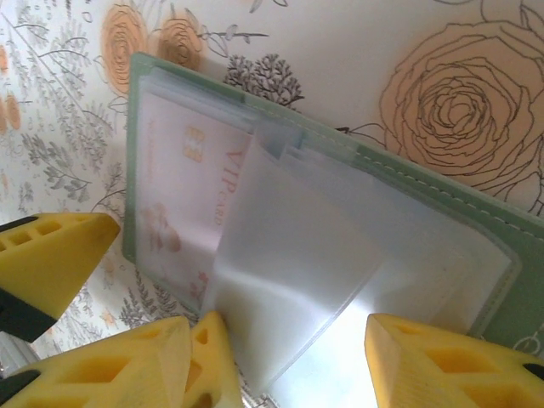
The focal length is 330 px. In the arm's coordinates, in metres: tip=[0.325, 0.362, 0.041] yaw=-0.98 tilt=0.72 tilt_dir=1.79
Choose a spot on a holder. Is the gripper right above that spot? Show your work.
Holder: at (477, 204)
Going straight down, the gripper lands at: (312, 305)
Error right in the image ~ 0.043 m
Error up in the image ~ 0.036 m
Image right, in the arm's axes = (cos(yaw), sin(yaw)) = (cos(-0.98), sin(-0.98)) = (0.557, -0.830)
Image up, in the arm's axes = (-sin(yaw), cos(yaw)) = (0.830, 0.557)
Move = error right * image right + error up * image up = 0.043 * (0.557, -0.830) + 0.036 * (0.830, 0.557) = (0.054, -0.016) m
New position = tip + move = (0.325, 0.362) + (0.054, -0.016) = (0.379, 0.346) m
Distance to move = sqrt(0.054**2 + (-0.016)**2) = 0.056 m
Lined up (within 0.02 m)? 0.056 >= 0.02, so no
